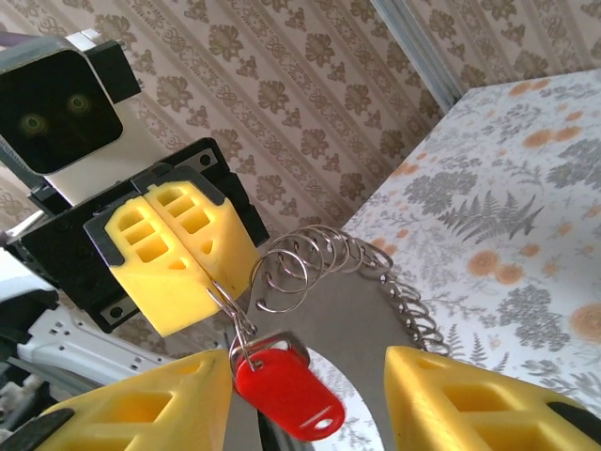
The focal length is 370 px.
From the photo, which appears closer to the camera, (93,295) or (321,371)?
(93,295)

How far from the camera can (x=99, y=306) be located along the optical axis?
0.180m

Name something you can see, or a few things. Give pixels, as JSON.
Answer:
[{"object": "key", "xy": [286, 385]}]

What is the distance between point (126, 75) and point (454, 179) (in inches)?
23.11

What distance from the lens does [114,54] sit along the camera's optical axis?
6.02 inches

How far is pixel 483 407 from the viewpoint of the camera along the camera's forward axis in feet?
0.236

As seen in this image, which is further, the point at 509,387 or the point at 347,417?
the point at 347,417

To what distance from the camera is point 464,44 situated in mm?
747

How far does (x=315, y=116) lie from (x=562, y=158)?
0.472 metres

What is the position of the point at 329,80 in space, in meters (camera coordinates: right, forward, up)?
(0.056, 0.794, 0.314)

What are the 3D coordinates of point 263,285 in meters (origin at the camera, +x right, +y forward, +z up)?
(-0.017, 0.156, -0.025)

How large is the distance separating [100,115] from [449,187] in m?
0.584

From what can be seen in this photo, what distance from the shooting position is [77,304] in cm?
17.2

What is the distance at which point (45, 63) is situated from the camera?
139 mm

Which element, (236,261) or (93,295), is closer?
(236,261)

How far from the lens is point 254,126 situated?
2.510 ft

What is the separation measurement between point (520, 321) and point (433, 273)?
0.146 meters

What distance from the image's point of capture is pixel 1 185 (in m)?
0.642
